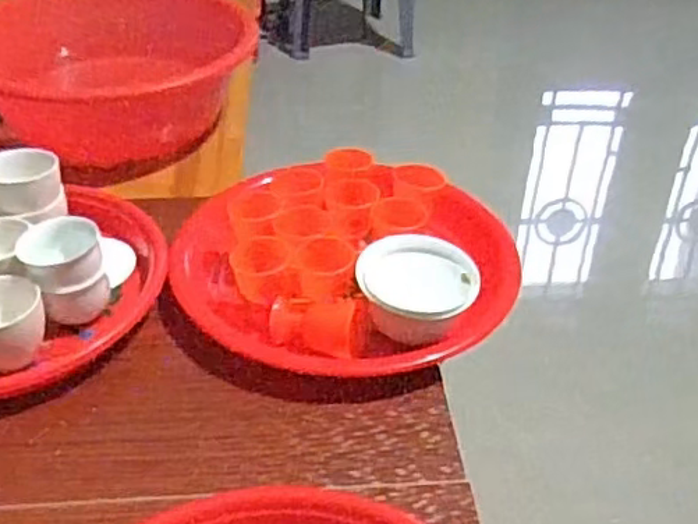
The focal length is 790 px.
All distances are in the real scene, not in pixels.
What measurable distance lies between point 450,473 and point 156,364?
22.0 cm

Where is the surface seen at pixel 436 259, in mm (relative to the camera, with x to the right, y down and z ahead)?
(61, -1, 551)

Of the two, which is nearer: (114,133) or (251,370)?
(251,370)

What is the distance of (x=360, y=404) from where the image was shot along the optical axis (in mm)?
524

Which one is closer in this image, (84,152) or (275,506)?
(275,506)

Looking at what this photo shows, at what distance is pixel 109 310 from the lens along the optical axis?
58.3cm

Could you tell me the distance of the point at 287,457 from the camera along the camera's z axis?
483 mm

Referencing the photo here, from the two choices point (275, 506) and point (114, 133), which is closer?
point (275, 506)

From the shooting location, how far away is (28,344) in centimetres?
52.8

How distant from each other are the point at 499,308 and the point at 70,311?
304mm

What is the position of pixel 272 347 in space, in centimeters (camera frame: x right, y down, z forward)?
(-5.2, 5.8, 53.6)

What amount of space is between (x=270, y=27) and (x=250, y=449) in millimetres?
1951

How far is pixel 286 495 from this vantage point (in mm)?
430

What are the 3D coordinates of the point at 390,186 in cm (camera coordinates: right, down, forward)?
(3.4, -6.1, 64.0)

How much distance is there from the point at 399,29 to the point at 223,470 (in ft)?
6.989

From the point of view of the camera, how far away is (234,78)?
3.033 feet

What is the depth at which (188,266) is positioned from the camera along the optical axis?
600 millimetres

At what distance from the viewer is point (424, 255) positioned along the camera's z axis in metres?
0.552

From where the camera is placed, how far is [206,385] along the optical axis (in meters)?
0.545

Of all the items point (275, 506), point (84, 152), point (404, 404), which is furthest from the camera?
point (84, 152)

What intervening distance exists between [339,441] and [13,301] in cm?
23.3

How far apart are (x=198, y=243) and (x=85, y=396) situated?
0.469 ft

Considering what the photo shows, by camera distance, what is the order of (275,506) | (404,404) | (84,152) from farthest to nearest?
1. (84,152)
2. (404,404)
3. (275,506)
